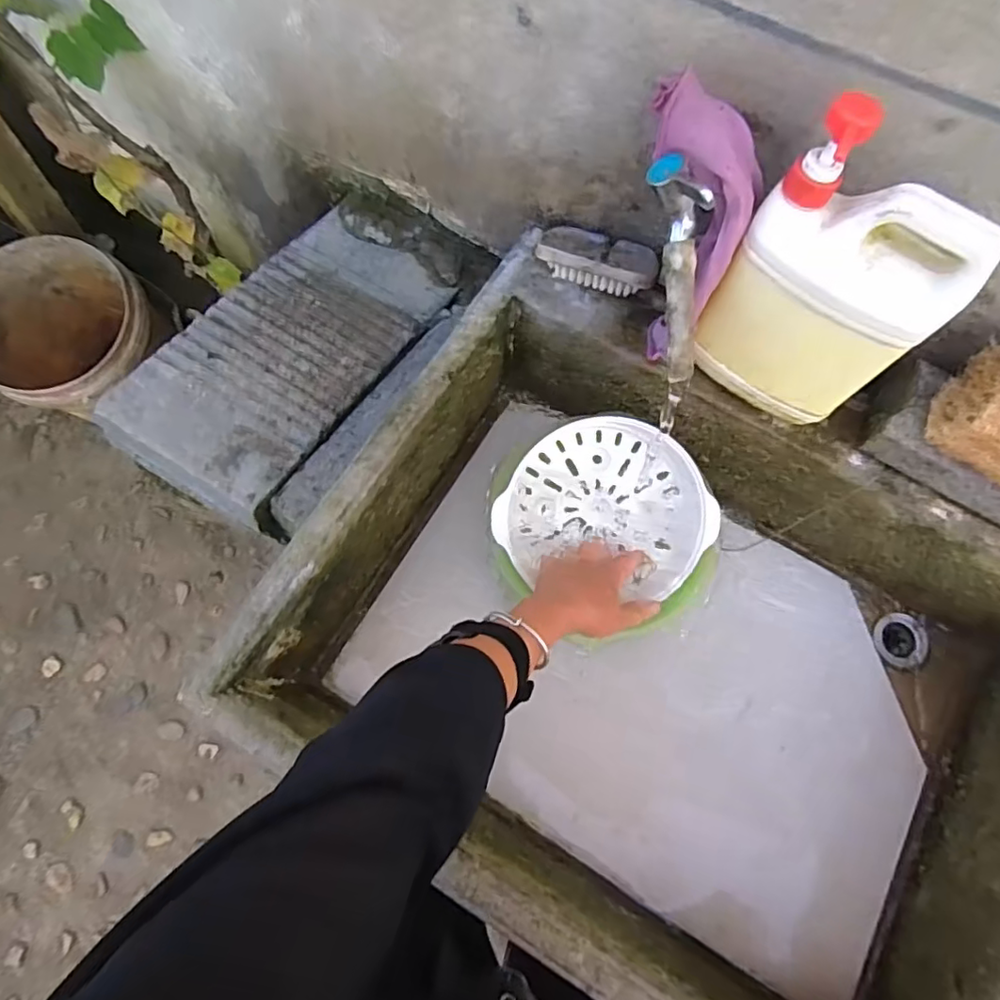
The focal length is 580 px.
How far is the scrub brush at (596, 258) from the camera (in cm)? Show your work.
Opposite edges: (536, 244), (655, 278)
True size parallel to the image plane ≈ 12.4 cm
Size in the image = √((655 - 536)² + (278 - 244)²) = 124 px
Distance from the camera = focal length · true size / size in the image = 580 · 12.4 / 124 = 58.0 cm
